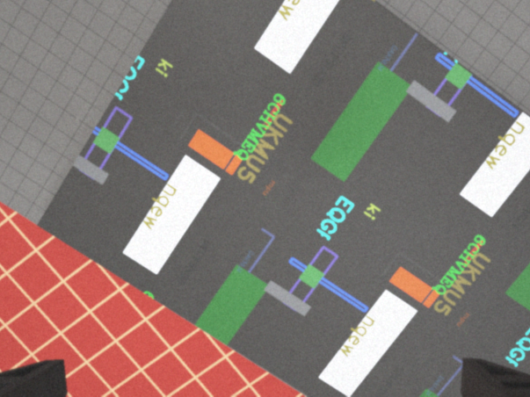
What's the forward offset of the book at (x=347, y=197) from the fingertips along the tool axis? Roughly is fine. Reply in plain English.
The forward offset of the book at (x=347, y=197) from the gripper's fingertips along the tool axis is 84 mm.

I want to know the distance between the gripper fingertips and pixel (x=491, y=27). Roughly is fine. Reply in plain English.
Straight-line range from the fingertips to pixel (x=491, y=27): 157 mm.

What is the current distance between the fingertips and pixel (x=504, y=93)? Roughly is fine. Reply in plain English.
The separation between the fingertips and pixel (x=504, y=93) measures 148 mm.

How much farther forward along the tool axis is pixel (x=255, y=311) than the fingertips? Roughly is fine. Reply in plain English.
Measured along the approach axis, the fingertips are short of pixel (x=255, y=311) by 84 mm.

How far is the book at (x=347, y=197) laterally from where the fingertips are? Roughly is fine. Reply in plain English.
With respect to the gripper tips, the lateral displacement of the book at (x=347, y=197) is 25 mm to the right.

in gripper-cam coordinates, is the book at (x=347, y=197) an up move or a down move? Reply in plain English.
In the wrist camera image, pointing straight at the book at (x=347, y=197) requires the gripper to move up.

